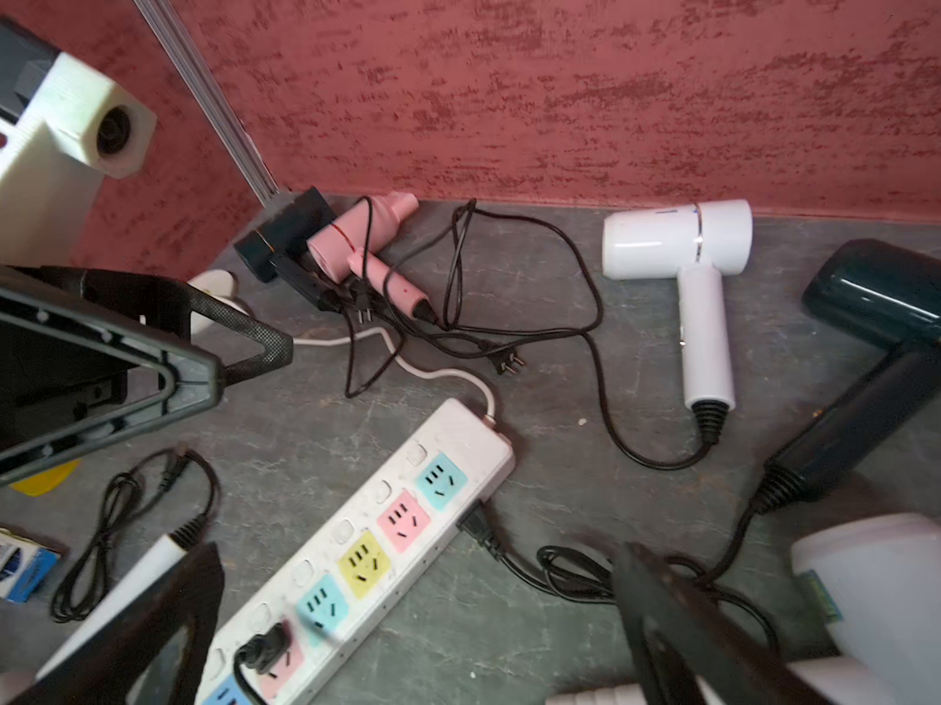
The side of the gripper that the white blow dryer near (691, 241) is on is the right.
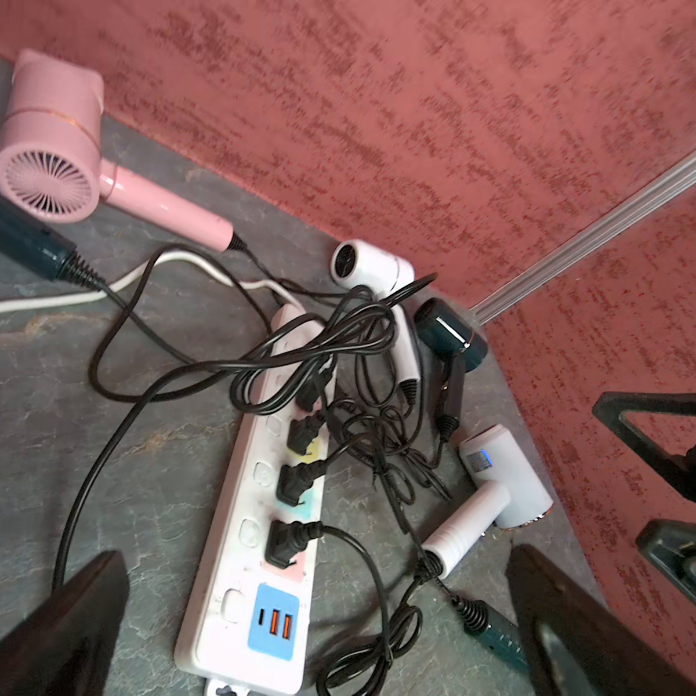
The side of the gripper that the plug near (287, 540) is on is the left.
